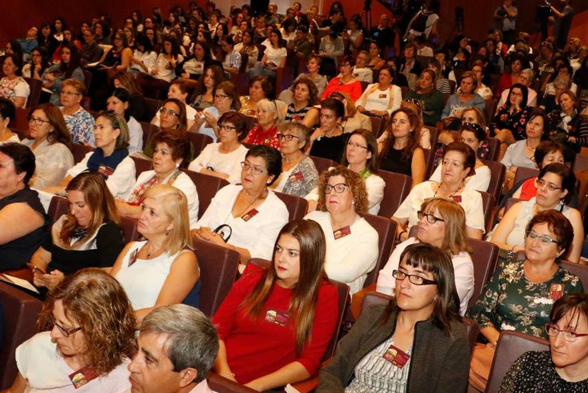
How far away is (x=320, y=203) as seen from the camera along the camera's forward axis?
3981mm

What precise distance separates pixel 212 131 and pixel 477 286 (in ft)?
11.6

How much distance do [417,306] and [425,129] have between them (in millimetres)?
3514

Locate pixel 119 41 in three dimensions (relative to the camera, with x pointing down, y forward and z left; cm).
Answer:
(-211, 1058, 238)

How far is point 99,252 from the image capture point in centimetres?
354

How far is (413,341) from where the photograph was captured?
8.55 feet

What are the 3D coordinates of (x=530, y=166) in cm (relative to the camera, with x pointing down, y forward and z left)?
(-24, 608, -192)

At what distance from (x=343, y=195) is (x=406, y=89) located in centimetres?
478

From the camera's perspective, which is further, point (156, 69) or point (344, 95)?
point (156, 69)

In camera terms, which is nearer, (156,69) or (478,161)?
(478,161)

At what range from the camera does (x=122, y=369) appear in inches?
92.7

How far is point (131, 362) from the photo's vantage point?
2044mm

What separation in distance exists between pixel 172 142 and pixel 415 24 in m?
9.41

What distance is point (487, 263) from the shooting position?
358cm

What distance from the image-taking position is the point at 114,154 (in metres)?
5.15

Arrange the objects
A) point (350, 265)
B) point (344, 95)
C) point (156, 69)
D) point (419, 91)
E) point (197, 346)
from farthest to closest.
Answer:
point (156, 69) > point (419, 91) > point (344, 95) > point (350, 265) > point (197, 346)

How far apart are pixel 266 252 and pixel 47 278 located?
3.66ft

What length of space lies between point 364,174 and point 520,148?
1950 mm

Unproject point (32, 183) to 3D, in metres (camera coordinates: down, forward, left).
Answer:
(-0.09, 5.15, 1.73)

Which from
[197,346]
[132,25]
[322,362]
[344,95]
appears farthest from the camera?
[132,25]

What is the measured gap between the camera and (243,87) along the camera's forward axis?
32.4ft

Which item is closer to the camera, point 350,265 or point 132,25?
point 350,265

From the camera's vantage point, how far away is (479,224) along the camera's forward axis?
14.4 feet
